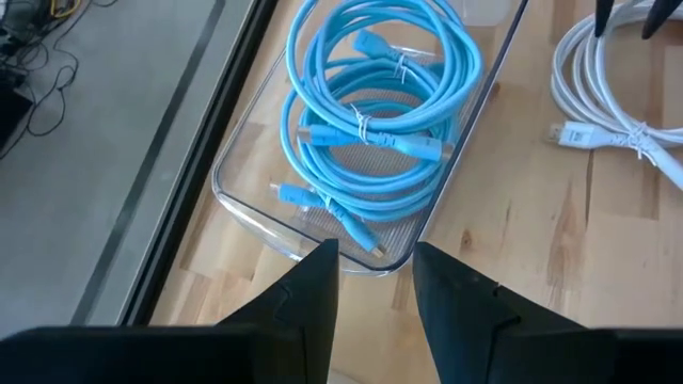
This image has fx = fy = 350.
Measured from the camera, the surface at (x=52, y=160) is 1.91 meters away.
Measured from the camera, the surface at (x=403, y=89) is 0.31 meters away.
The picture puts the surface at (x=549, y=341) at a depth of 0.05 meters.
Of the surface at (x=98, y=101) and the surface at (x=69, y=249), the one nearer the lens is the surface at (x=69, y=249).
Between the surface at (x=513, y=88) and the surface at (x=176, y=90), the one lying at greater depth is the surface at (x=176, y=90).
